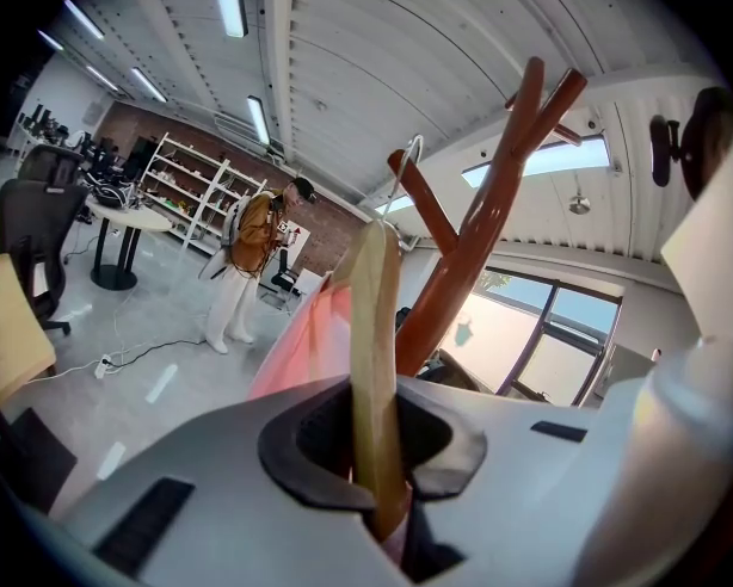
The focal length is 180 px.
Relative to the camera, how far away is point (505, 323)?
255.0 centimetres

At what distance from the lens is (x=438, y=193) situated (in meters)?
2.494

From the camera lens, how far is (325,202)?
4.196m

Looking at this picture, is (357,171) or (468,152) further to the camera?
(357,171)

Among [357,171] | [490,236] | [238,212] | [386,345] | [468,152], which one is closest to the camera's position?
[386,345]

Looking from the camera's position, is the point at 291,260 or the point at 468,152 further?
the point at 291,260

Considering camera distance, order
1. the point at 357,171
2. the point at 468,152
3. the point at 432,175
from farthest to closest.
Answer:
1. the point at 357,171
2. the point at 432,175
3. the point at 468,152

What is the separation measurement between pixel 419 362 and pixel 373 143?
290.5 cm

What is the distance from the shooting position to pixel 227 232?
1217mm

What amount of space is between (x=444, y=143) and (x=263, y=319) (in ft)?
10.158

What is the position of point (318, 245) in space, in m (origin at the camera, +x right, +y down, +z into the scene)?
(-1.202, -1.202, 4.319)

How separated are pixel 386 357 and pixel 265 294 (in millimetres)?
3740

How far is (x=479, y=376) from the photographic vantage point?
259.4 cm

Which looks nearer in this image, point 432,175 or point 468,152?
point 468,152

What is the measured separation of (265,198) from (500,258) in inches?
134.45

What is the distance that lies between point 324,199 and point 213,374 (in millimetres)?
4289

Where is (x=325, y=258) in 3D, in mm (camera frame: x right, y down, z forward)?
(-1035, -886, 4426)

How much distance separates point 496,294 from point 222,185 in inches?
232.78

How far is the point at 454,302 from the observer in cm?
13.0

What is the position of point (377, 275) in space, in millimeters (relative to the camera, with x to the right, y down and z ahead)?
(6, -10, 101)

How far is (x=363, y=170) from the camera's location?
289.4cm

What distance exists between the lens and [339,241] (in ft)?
14.812

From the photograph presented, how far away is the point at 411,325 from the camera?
13.8 cm
